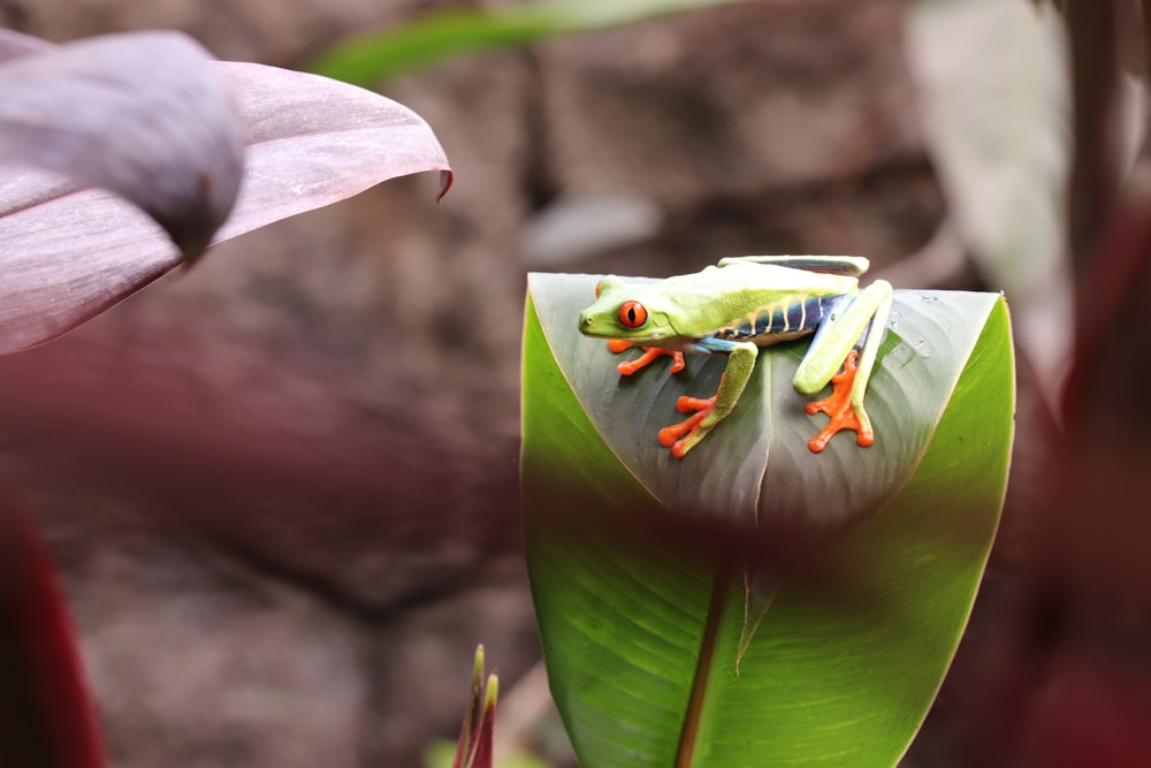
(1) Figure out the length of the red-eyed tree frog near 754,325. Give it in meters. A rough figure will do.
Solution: approx. 0.05 m
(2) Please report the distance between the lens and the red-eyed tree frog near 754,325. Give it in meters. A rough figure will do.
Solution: approx. 0.27 m
